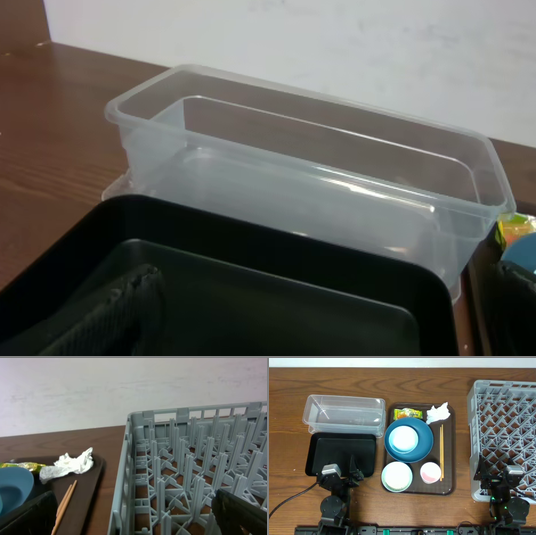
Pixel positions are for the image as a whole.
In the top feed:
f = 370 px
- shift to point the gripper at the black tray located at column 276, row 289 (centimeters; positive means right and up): (-3.6, -15.0)
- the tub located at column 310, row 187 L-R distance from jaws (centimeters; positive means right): -0.9
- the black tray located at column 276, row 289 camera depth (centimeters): 28.7
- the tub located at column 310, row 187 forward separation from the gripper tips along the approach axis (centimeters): 16.3
